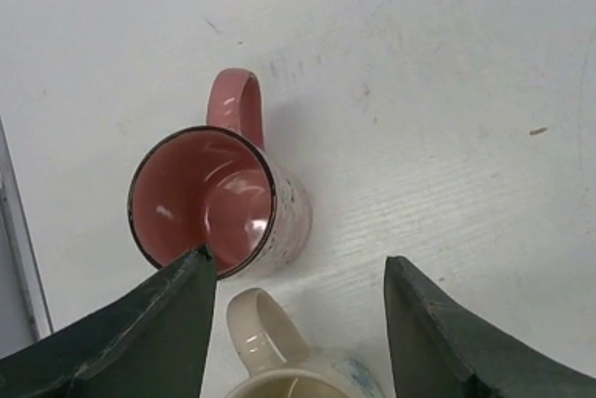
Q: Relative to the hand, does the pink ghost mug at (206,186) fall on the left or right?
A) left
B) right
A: A) left
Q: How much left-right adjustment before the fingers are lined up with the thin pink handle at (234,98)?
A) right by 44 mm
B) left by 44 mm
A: B) left by 44 mm
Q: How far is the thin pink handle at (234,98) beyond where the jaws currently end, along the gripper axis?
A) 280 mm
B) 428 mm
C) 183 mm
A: C) 183 mm
